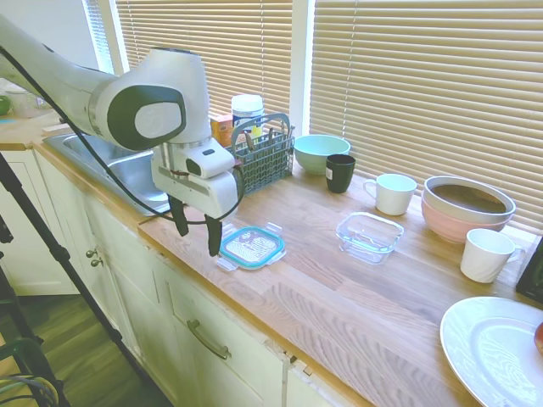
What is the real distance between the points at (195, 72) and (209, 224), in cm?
24.9
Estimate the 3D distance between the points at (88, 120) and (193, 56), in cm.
16.8
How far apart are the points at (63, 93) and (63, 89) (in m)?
0.006
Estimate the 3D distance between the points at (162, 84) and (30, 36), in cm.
15.6
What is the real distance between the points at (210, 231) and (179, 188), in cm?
9.4
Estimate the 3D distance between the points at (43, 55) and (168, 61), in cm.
14.9
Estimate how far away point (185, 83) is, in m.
0.468
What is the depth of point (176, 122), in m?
0.454
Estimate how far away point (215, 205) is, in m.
0.536
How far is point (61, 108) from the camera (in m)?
0.460
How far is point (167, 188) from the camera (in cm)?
61.6
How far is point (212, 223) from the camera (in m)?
0.577
